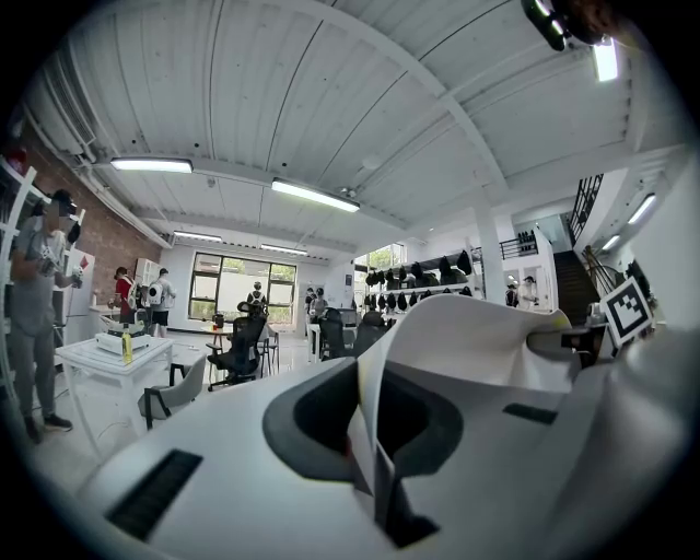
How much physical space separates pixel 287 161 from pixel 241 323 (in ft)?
6.437

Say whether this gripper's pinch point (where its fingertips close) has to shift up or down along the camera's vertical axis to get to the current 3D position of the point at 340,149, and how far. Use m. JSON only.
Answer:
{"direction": "up", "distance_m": 1.498}

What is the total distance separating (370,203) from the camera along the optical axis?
262.9cm

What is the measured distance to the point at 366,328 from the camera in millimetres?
1984

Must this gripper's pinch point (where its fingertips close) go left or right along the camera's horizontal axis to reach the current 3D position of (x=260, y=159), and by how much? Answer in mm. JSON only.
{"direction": "left", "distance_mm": 1140}

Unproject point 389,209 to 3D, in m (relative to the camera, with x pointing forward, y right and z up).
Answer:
(2.759, 0.646, 1.216)

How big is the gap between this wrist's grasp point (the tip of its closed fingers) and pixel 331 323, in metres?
1.993

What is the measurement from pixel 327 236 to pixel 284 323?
2.851 metres

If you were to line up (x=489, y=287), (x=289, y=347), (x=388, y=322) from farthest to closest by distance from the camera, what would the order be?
(x=289, y=347) > (x=388, y=322) > (x=489, y=287)

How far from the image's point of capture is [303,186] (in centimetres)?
175.0

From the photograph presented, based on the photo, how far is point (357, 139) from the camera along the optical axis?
1.439 metres

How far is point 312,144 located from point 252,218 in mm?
2233

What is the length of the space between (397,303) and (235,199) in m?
3.253

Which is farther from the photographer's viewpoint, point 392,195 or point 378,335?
point 392,195

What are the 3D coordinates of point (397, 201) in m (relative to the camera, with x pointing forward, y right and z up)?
(2.528, 0.727, 1.258)

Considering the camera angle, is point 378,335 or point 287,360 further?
point 287,360

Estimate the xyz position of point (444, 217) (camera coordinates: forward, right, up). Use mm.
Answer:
(2419, 1494, 1002)

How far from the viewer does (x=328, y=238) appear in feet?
13.527

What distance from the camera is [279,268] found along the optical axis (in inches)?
188.50

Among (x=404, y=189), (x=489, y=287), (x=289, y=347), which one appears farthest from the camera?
(x=289, y=347)

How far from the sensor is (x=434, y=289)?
1989 mm

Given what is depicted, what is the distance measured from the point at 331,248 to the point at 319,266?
3.982 ft

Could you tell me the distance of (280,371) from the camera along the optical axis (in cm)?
239.5

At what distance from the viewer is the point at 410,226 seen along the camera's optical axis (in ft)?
9.888

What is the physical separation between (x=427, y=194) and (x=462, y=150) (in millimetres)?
893

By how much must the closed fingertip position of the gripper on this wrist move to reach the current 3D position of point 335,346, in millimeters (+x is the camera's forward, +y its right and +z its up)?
(1838, -231, -790)
